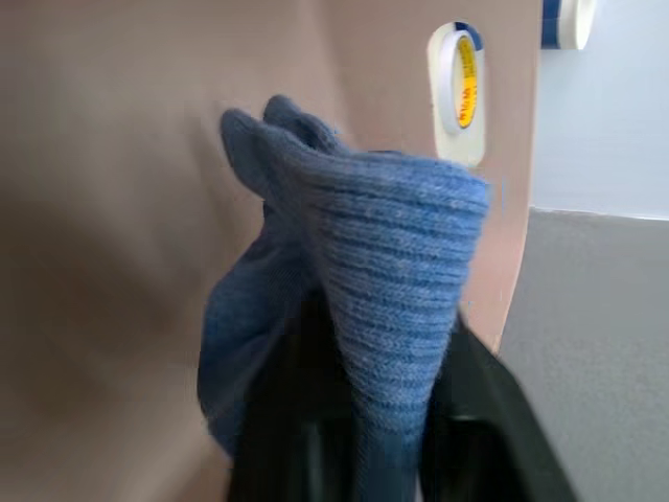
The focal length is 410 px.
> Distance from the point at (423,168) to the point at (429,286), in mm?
16
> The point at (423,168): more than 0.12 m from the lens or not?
nope
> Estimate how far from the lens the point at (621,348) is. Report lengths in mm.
385
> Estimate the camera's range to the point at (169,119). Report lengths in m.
0.136
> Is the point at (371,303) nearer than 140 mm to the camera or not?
yep
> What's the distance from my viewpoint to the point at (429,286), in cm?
5.6
